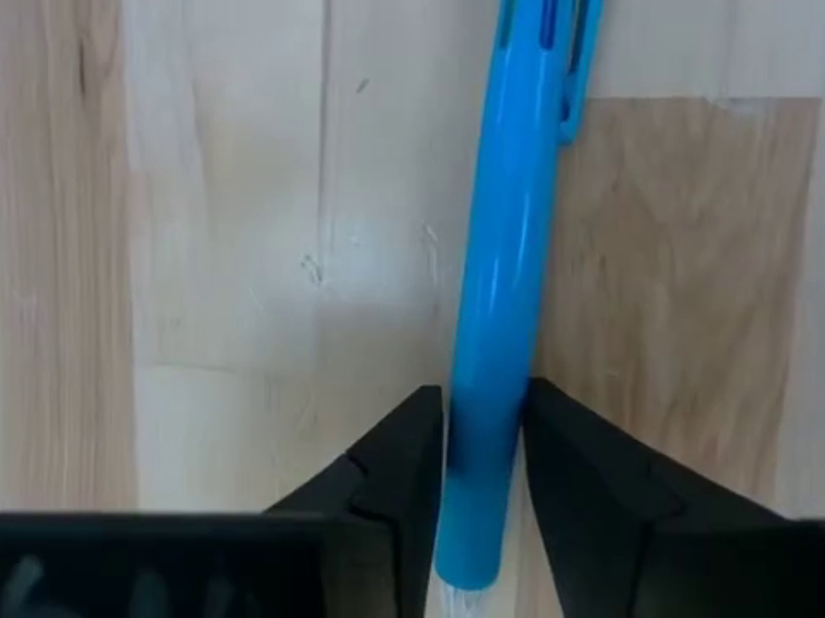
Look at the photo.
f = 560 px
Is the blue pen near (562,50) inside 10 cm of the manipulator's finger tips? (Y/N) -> Y.
